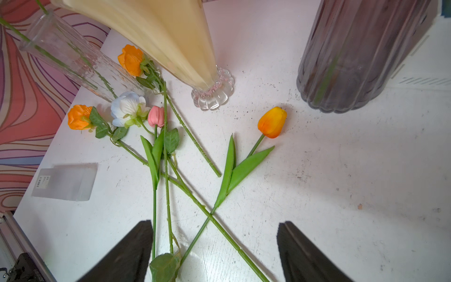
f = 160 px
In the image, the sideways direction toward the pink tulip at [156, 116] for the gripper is left.
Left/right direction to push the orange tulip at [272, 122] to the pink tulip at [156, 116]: left.
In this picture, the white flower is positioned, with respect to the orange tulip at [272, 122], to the left.
